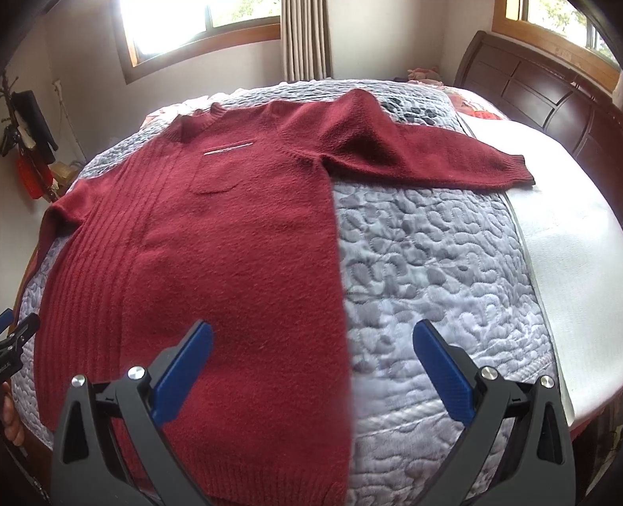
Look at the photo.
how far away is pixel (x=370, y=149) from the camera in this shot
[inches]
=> 11.5
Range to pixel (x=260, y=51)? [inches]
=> 52.5
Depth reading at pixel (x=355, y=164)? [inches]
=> 11.3
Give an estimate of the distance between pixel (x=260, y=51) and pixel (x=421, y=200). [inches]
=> 73.5
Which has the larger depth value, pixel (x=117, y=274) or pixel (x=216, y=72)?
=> pixel (x=216, y=72)
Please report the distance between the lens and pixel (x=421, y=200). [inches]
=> 10.9
